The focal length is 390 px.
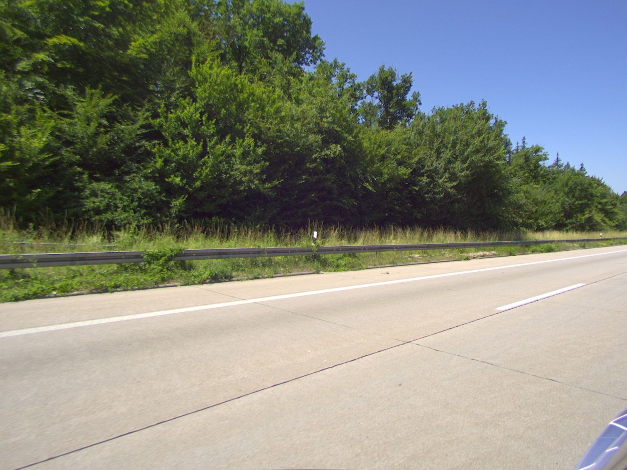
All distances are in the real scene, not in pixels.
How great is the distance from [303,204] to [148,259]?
1008 cm

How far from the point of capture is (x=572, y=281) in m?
11.7

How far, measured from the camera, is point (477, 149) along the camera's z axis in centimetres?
2800

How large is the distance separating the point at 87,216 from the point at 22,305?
6.87m

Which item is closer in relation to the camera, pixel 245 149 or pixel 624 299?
pixel 624 299

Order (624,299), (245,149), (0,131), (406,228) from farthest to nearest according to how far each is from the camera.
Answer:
(406,228) > (245,149) > (0,131) > (624,299)

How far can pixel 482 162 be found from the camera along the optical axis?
2743 cm

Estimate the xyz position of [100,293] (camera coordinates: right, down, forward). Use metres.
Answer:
(-4.82, 1.28, 8.76)

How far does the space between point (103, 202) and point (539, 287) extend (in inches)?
607

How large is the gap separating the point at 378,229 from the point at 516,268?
1014 cm

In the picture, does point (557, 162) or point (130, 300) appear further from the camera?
point (557, 162)

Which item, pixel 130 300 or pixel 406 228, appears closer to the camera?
pixel 130 300

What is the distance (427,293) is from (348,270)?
5.42m

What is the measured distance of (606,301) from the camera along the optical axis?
8.36m

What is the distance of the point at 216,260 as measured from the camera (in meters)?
12.6

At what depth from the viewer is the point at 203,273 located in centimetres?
1115

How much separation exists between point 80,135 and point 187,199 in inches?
190

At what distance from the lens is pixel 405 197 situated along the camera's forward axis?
25.1 meters

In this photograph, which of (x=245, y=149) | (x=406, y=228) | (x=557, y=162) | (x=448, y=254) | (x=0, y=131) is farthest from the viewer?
(x=557, y=162)

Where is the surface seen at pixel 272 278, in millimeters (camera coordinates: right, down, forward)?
(-1273, 1274, 11960)

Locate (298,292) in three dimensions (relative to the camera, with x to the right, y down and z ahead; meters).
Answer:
(-0.37, 1.31, 9.25)

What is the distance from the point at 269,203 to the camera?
1832 centimetres

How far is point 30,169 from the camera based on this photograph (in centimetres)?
1311
